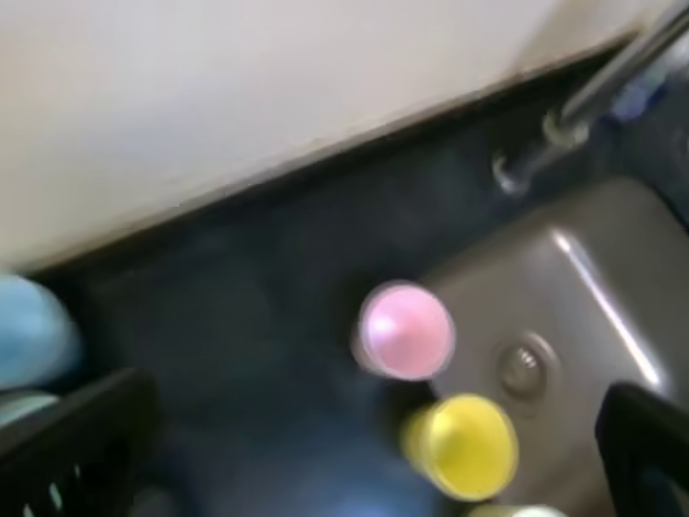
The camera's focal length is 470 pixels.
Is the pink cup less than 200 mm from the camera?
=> no
